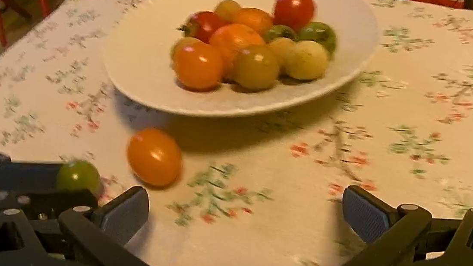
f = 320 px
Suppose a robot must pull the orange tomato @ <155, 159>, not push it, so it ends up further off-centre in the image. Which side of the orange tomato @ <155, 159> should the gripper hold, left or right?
left
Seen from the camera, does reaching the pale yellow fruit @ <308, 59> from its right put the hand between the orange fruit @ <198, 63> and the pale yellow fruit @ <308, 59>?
no
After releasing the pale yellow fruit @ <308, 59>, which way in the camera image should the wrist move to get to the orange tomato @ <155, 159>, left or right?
left
